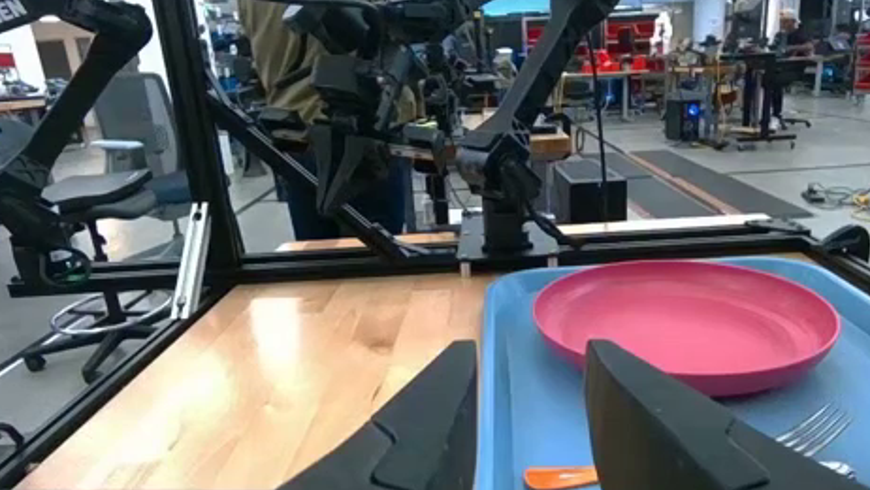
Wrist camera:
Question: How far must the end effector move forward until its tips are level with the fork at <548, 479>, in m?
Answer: 0.20 m

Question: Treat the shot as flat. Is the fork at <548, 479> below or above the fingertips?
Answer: below

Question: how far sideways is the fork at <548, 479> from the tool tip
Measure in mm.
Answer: right: 27 mm

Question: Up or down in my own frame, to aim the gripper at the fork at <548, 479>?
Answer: down

